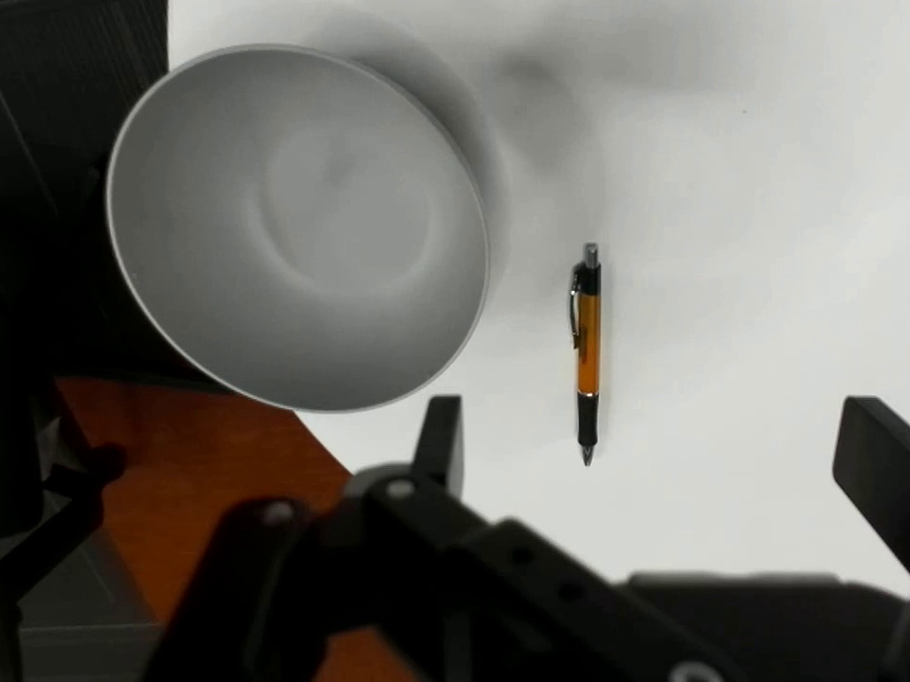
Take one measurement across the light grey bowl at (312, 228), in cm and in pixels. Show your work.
Physical size ≈ 16.5 cm
Opposite edges: (226, 384), (370, 71)
Size in the image = sqrt((370 - 226)^2 + (384 - 71)^2) = 345 px
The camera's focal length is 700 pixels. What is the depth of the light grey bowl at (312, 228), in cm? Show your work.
Distance = focal length * physical size / size in the image = 700 * 16.5 / 345 = 33.5 cm
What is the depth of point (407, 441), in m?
0.433
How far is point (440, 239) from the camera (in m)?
0.353
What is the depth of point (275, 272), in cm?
36.8
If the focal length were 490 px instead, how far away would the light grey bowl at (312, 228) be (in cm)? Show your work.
Distance = focal length * physical size / size in the image = 490 * 16.5 / 345 = 23.4 cm
